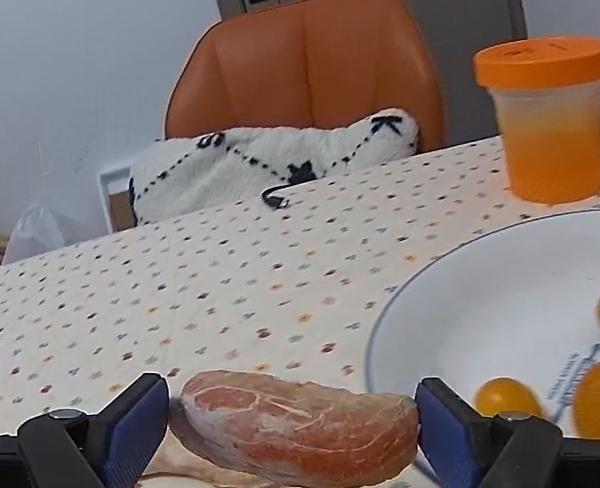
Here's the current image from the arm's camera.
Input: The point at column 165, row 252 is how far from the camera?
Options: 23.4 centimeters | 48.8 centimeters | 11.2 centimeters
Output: 48.8 centimeters
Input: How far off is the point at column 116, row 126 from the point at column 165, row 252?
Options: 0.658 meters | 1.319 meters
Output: 1.319 meters
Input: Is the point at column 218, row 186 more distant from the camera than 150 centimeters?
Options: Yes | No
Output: No
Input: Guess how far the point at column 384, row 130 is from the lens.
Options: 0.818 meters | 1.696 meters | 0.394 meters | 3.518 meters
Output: 0.818 meters
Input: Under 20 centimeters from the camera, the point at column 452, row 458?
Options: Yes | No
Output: Yes
